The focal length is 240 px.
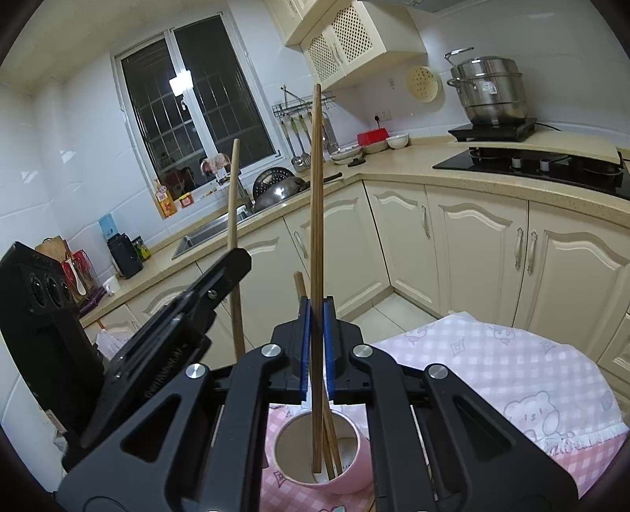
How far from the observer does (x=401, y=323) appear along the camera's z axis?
120.9 cm

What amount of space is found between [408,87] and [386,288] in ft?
3.973

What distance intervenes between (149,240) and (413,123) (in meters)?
1.814

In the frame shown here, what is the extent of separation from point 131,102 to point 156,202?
2.482 feet

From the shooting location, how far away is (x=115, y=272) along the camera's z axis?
1103mm

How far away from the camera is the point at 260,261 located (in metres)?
1.045

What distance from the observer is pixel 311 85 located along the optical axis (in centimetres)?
144.3

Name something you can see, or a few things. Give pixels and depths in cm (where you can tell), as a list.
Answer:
- cup (355, 467)
- chopstick (315, 236)
- pot (488, 90): 51.7 cm
- table (492, 378): 21.1 cm
- sink (212, 232)
- hob (544, 165)

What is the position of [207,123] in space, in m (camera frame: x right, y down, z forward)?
(-0.722, -0.781, 1.342)

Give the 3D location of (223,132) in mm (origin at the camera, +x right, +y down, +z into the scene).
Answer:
(-620, -724, 1407)

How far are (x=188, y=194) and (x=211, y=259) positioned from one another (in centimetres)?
68.7

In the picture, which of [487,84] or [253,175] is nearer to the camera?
[487,84]

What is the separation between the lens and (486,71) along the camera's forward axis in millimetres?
487

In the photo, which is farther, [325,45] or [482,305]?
[325,45]

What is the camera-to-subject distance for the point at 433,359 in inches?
11.15

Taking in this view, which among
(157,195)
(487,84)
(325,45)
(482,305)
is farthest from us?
(157,195)

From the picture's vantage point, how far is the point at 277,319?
1.156 m

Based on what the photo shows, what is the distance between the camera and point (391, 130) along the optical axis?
1.509 metres
